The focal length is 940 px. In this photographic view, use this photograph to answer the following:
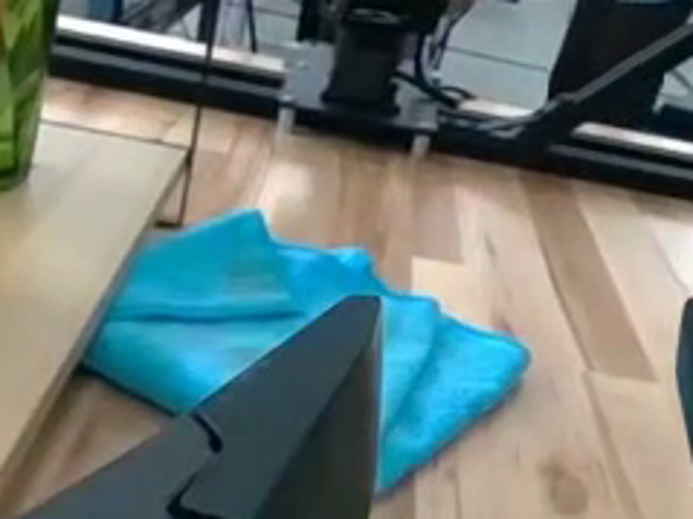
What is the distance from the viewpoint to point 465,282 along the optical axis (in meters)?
0.554

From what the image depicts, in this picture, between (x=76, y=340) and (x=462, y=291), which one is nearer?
(x=76, y=340)

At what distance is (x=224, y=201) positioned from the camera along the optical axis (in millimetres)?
599

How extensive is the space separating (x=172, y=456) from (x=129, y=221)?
0.396 metres

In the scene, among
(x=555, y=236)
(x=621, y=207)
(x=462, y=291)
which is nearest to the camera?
(x=462, y=291)

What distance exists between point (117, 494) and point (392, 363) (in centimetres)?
36.9

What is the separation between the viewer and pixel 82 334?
367 millimetres

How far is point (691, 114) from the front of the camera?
2.364 m

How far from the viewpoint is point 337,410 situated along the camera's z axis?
0.082 meters

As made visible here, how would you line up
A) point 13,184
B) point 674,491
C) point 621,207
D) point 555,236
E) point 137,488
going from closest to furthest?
point 137,488
point 674,491
point 13,184
point 555,236
point 621,207

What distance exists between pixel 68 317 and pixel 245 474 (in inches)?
12.50

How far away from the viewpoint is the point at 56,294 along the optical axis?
384mm

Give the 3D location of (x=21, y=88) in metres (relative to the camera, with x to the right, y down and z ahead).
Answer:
(-0.143, -0.077, 0.432)

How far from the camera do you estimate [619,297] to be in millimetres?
572

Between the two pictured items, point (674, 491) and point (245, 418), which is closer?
point (245, 418)

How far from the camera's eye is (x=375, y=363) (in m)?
0.097

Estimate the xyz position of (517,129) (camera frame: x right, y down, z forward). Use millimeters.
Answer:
(142, -108, 760)

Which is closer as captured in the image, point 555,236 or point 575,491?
point 575,491

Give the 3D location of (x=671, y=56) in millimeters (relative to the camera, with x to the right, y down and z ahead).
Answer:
(260, -162, 718)

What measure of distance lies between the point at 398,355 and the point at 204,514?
0.378m

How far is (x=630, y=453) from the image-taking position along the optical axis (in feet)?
1.384

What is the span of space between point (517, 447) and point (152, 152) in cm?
26.3

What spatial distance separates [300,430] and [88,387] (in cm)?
34.6
